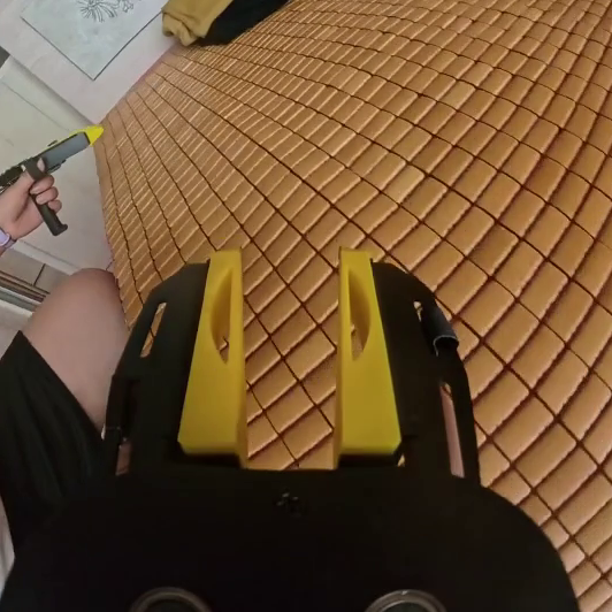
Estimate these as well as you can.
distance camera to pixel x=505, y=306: 182 millimeters.
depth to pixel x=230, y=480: 53 millimeters.
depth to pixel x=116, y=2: 542 millimeters.
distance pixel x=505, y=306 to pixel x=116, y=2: 1128 millimeters.
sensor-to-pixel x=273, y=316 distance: 250 millimeters.
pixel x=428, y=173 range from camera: 226 millimeters.
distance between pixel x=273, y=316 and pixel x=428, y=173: 165 millimeters.
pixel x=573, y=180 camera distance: 174 millimeters.
